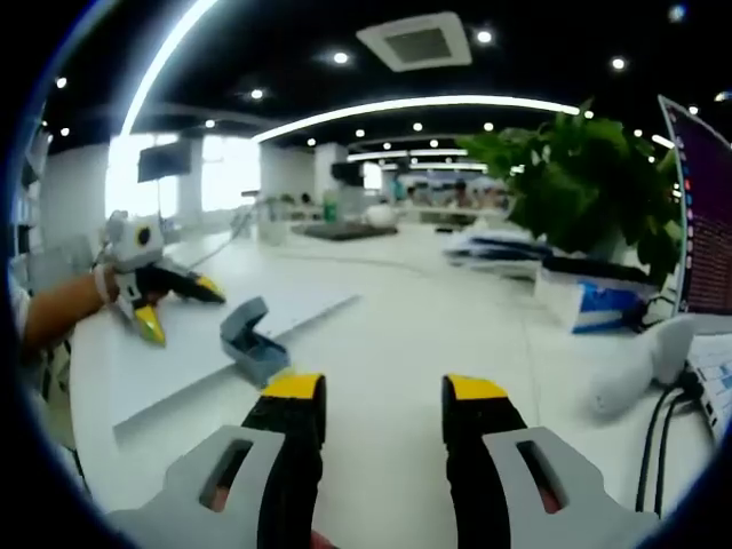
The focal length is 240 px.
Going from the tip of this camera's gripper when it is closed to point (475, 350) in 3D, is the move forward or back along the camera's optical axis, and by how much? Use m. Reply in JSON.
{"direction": "forward", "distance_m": 0.049}

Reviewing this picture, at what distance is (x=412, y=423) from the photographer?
11.3 centimetres

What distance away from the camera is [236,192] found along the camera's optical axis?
162.88 inches

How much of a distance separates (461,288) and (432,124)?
5.319 m

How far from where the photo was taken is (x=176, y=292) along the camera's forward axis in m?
0.234

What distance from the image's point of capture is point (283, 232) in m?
0.667

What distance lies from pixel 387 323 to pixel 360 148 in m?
5.748

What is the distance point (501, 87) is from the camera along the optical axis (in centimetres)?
249.9

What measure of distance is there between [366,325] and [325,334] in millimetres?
40

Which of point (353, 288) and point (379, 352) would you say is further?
point (353, 288)

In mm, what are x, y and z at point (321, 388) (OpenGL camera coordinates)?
(-24, -51, -91)

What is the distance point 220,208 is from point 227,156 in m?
1.112

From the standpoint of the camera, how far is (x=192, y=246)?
693 millimetres

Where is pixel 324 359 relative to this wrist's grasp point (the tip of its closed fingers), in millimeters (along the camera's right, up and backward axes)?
(-53, -14, -44)

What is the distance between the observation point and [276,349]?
0.498 feet

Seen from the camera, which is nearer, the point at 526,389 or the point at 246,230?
the point at 526,389

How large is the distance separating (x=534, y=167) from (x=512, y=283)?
17.2 centimetres

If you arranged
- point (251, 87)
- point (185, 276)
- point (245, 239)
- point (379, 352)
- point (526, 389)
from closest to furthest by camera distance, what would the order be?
point (526, 389)
point (379, 352)
point (185, 276)
point (245, 239)
point (251, 87)

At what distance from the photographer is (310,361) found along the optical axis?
0.167 metres

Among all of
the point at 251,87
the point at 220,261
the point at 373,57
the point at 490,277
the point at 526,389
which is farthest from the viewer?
the point at 251,87

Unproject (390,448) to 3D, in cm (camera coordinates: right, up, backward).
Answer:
(0.6, -9.1, -9.7)

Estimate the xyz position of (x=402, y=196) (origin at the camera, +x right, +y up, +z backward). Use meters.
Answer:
(0.403, 1.264, -4.180)

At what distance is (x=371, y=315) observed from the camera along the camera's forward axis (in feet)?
0.801

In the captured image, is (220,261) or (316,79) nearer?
(220,261)

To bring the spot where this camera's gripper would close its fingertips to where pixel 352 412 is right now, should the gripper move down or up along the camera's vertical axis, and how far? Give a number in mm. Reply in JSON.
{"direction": "down", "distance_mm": 28}

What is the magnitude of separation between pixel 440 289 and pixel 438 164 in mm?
5303

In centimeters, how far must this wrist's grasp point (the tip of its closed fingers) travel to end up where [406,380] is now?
3.0
